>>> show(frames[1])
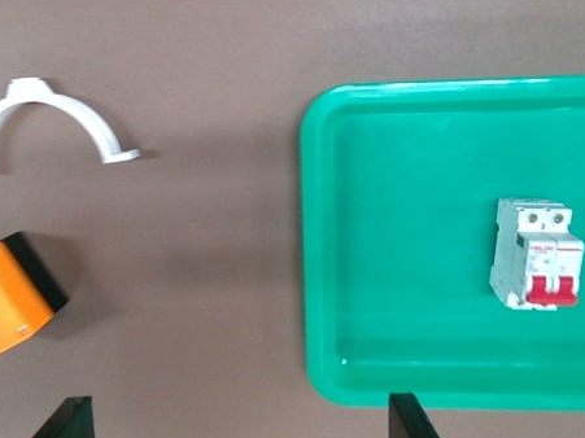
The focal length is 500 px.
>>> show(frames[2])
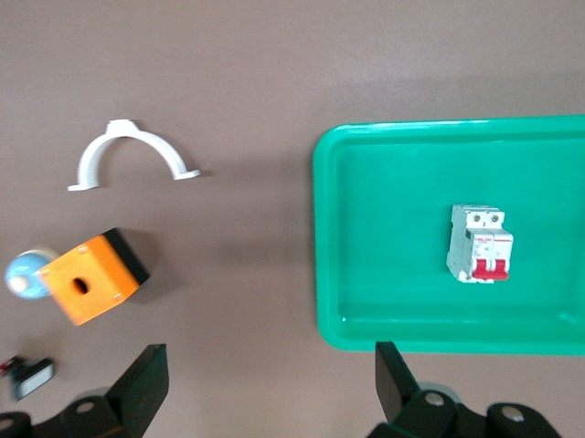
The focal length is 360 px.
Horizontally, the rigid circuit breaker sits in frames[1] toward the right.
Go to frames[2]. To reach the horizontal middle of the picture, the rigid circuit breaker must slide left.
